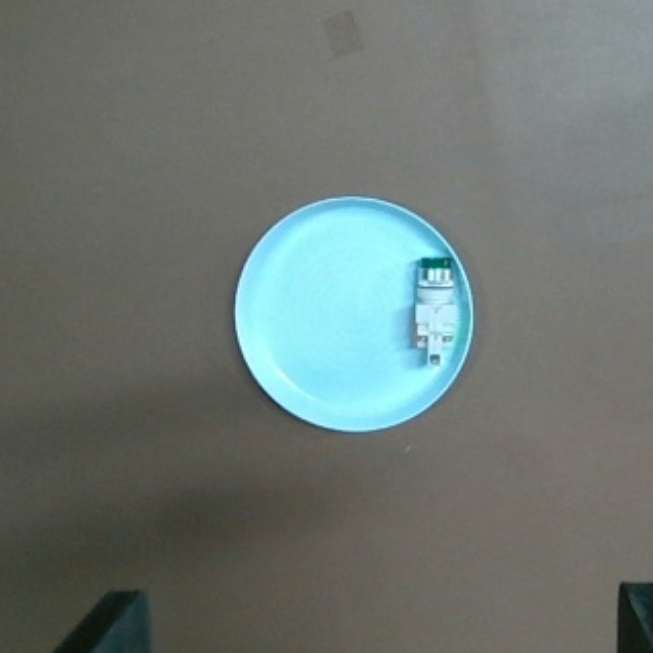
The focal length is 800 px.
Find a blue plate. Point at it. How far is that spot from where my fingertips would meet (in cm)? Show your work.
Where the fingertips would meet: pixel (388, 605), depth ~ 16.4 cm
Blue plate: pixel (324, 291), depth ~ 62.7 cm
Forward = object depth - fingertip depth = 62.7 - 16.4 = 46.3 cm
Right of the fingertips ~ -8.0 cm
Down from the fingertips ~ -7.3 cm
Total distance = sqrt(forward**2 + right**2 + down**2) = sqrt(46.3**2 + (-8.0)**2 + (-7.3)**2) = 47.5 cm
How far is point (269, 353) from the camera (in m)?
0.632
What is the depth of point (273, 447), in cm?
64.8
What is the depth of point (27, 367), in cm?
63.7
